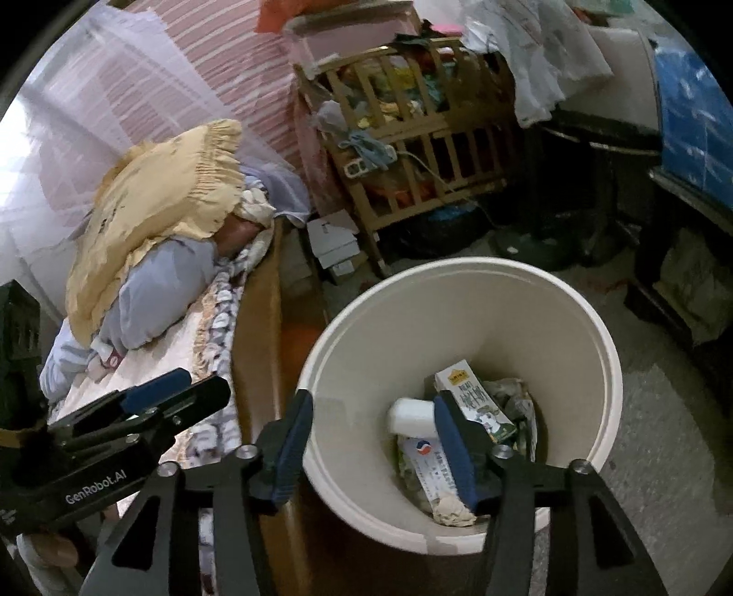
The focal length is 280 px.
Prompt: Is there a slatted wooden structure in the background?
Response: Yes, there is a slatted wooden structure in the background.

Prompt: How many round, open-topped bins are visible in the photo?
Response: There is one round, open-topped bin.

Prompt: I'm wondering how far the milk carton @ (477,394) is from the white bin @ (463,294). A rough figure will do. Tell me briefly.
Response: Roughly 5 in.

Prompt: How far off is the white bin @ (463,294) from whoever took this picture? A rough figure will do. Tell me briefly.
Response: About 12 in.

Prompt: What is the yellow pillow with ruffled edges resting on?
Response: The yellow pillow is resting on a pile of bedding on the bed.

Prompt: Measure the printed packet @ (424,463) to the point at (302,347), straight line. A rough figure will do. Tell me briefly.
Response: It comes to 8 in.

